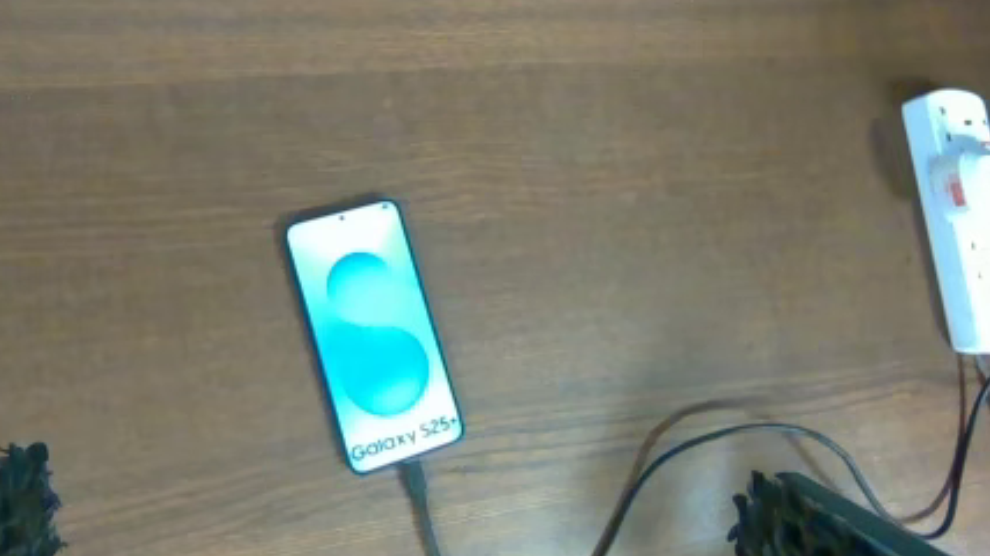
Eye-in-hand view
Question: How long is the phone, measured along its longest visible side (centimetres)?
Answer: 15.9

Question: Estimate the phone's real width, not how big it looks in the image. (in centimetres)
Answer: 7.4

